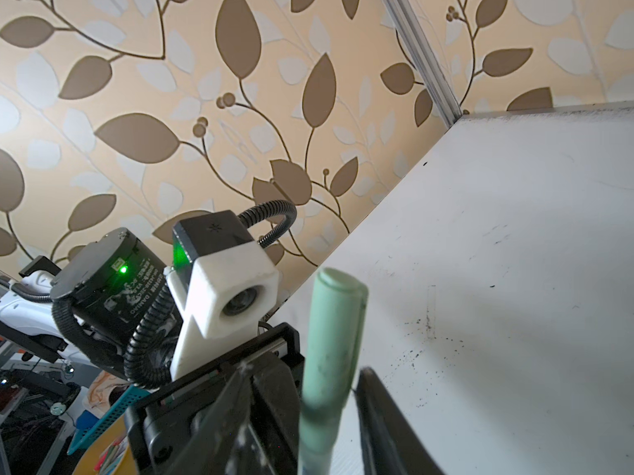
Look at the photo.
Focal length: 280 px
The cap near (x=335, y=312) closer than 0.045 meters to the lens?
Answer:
No.
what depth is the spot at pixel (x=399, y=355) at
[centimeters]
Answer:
41.9
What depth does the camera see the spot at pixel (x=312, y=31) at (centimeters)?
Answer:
61.1
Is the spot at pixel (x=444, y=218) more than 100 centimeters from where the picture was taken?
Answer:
No.
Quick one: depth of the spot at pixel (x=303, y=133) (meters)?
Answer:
0.673
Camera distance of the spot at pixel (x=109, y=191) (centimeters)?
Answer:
57.3
